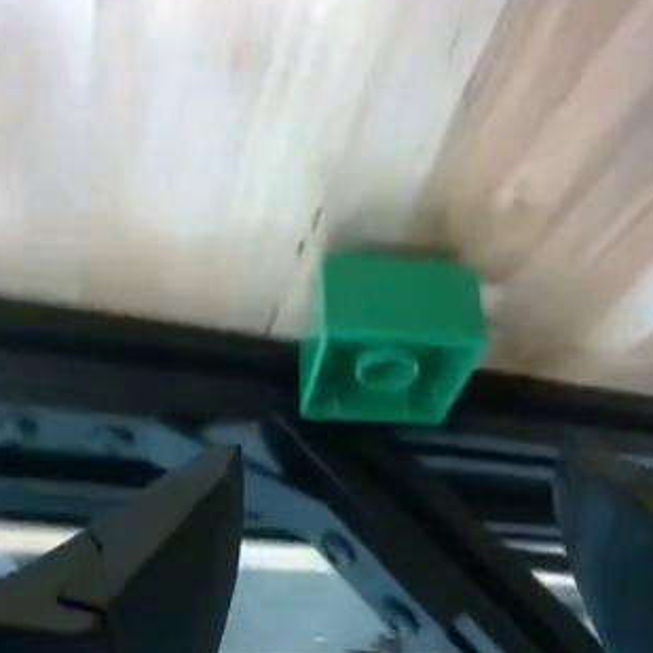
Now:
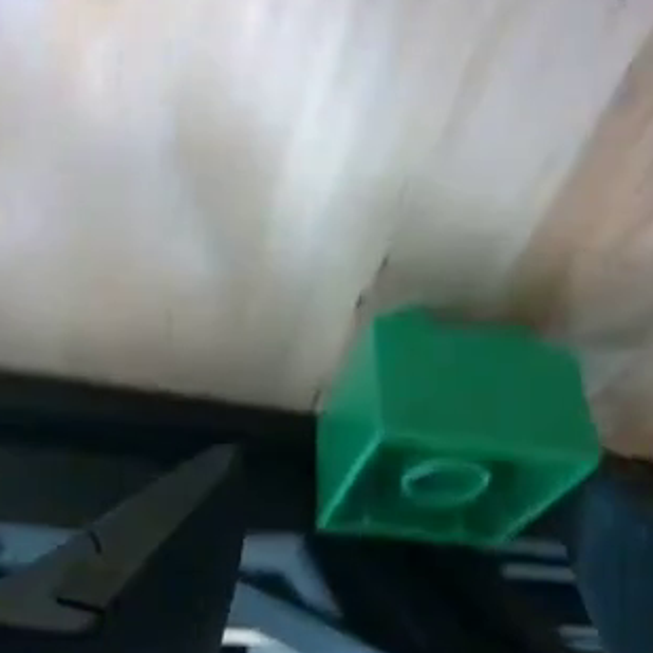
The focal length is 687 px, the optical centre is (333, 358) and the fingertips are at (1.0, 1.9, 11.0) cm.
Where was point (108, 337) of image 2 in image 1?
[117, 276]
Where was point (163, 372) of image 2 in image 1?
[157, 305]
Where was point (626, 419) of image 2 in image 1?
[507, 342]
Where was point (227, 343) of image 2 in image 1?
[204, 280]
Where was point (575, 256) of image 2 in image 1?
[452, 210]
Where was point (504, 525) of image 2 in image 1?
[438, 406]
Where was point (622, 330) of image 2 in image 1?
[492, 269]
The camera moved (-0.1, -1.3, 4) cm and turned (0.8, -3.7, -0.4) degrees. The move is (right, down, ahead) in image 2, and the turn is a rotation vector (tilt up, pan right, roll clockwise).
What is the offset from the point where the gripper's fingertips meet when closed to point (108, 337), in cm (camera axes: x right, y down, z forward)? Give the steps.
Match in image 1: (117, 276)
Lens distortion: small
With the camera's turn undone = (117, 276) rotated by (-0.8, 3.7, 0.4) degrees = (166, 286)
Parallax in x = 166 − 108 = 58 px
Pixels from centre = 166 − 333 = -167 px
Depth = (focal length × move right − pixels from centre × move ahead) ÷ parallax = (687 × (-0.1) − (-167) × 4) ÷ 58 = (-68.7 − (-668)) ÷ 58 = 599.3 ÷ 58 = 10.3 cm
Right of the camera = (x − centre x) × depth ÷ focal length = (108 − 333) × 10.3 ÷ 687 = -3.4 cm
Down from the camera = (y − centre y) × depth ÷ focal length = (337 − 358) × 10.3 ÷ 687 = -0.3 cm
Offset = (right, down, depth) − fingertips = (-3.4, -0.3, 10.3) − (1.0, 1.9, 11.0) = (-4.4, -2.2, -0.7) cm
Between the fingers? no
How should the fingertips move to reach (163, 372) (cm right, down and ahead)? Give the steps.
Match in image 1: (157, 305)
Lens distortion: small
With the camera's turn undone = (157, 305) rotated by (-0.8, 3.7, 0.4) degrees = (204, 314)
Parallax in y = 314 − 372 = -58 px
Pixels from centre = 314 − 358 = -44 px
Depth = (focal length × move down − pixels from centre × move ahead) ÷ parallax = (687 × (-1.3) − (-44) × 4) ÷ (-58) = (-893.1 − (-176)) ÷ (-58) = -717.1 ÷ (-58) = 12.4 cm
Right of the camera = (x − centre x) × depth ÷ focal length = (163 − 333) × 12.4 ÷ 687 = -3.1 cm
Down from the camera = (y − centre y) × depth ÷ focal length = (372 − 358) × 12.4 ÷ 687 = 0.3 cm
Offset = (right, down, depth) − fingertips = (-3.1, 0.3, 12.4) − (1.0, 1.9, 11.0) = (-4.1, -1.6, 1.4) cm
Between the fingers? no
